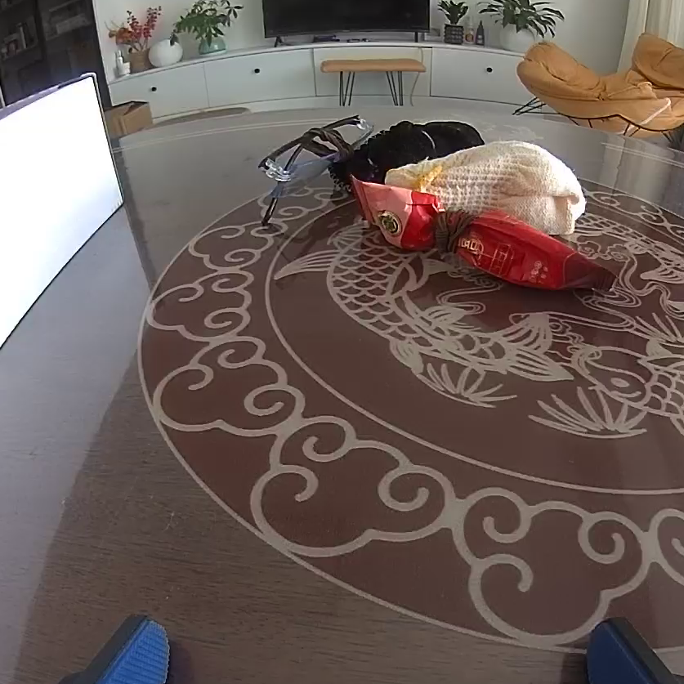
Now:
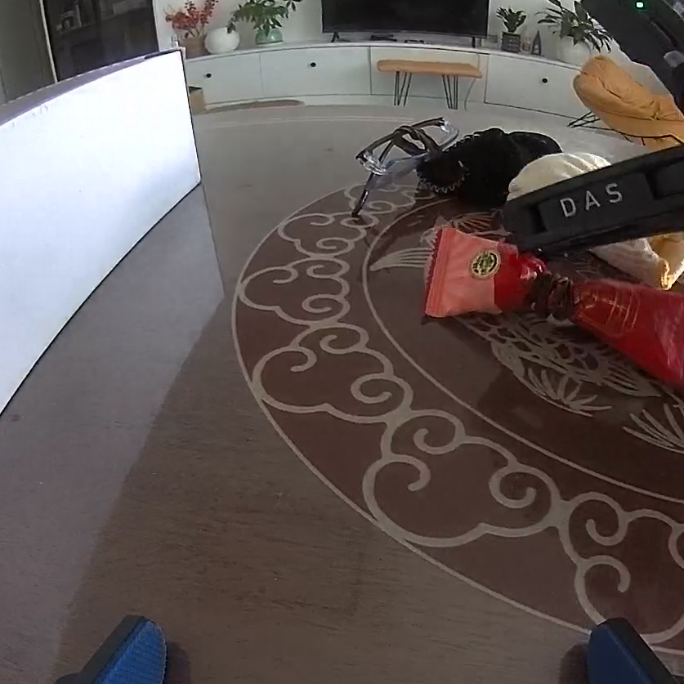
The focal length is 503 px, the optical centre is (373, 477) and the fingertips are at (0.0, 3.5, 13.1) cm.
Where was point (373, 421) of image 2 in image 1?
[263, 433]
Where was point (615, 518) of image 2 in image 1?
[517, 513]
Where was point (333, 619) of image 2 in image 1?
[219, 633]
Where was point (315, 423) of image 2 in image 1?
[207, 440]
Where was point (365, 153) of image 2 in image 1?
[268, 160]
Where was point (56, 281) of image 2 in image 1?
out of view
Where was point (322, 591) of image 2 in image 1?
[208, 607]
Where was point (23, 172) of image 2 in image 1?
out of view
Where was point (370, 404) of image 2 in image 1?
[261, 417]
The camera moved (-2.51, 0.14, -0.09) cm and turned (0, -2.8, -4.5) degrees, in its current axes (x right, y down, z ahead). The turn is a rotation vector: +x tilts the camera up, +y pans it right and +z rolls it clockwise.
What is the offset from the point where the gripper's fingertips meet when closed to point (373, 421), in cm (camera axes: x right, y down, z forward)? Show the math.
Match in image 1: (263, 433)
Lens distortion: small
With the camera's turn undone = (263, 433) rotated by (0, 2.8, 4.5) degrees = (292, 426)
Disparity in x = 292 - 373 = -81 px
Pixels from centre = 292 - 373 = -81 px
Depth = (focal length * move right - pixels from centre * move ahead) / disparity = (503 * (-2.51) - (-81) * (-0.09)) / (-81) = (-1262.53 - 7.29) / (-81) = -1269.82 / (-81) = 15.7 cm
Right of the camera = (x - centre x) * depth / focal length = (373 - 373) * 15.7 / 503 = 0.0 cm
Down from the camera = (y - centre y) * depth / focal length = (421 - 477) * 15.7 / 503 = -1.7 cm
Offset = (right, down, depth) - fingertips = (0.0, -1.7, 15.7) - (0.0, 3.5, 13.1) = (0.0, -5.2, 2.6) cm
If I closed now, would that point be between the fingertips? no
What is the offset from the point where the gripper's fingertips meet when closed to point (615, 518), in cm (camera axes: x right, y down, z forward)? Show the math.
Match in image 1: (517, 513)
Lens distortion: too large to triangulate
Depth ~ 13.4 cm
Right of the camera ~ 7.1 cm
Down from the camera ~ 1.2 cm
Offset = (right, down, depth) - fingertips = (7.1, 1.2, 13.4) - (0.0, 3.5, 13.1) = (7.1, -2.3, 0.3) cm
If I closed now, would that point be between the fingertips? no
